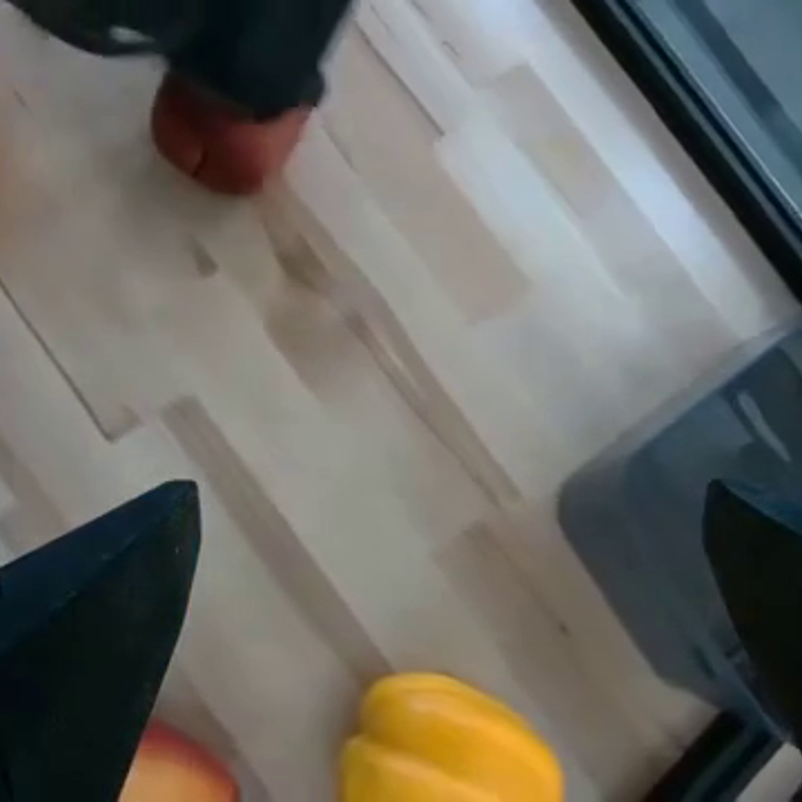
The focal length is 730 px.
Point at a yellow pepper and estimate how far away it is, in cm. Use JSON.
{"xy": [453, 747], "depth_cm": 27.0}
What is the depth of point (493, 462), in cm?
36.3
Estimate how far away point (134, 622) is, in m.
0.09
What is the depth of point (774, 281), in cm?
42.7
